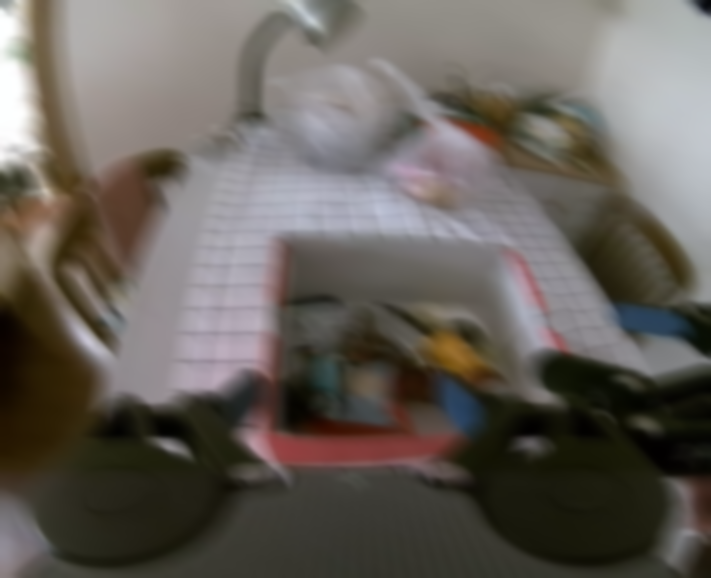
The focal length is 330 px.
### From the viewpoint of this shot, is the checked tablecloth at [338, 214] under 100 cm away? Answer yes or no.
Yes

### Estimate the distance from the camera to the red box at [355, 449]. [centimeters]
23 cm.

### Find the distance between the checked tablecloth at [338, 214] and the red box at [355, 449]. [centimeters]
That's roughly 41 cm.

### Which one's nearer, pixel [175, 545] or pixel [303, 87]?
Pixel [175, 545], by the look of it.

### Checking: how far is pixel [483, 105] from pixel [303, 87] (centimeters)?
Just about 55 cm.

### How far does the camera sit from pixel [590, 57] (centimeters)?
76 cm or so.

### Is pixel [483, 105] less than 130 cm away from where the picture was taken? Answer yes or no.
Yes

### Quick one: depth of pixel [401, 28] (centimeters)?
It's about 71 cm away.

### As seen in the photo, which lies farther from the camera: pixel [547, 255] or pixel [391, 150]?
Pixel [391, 150] is deeper.

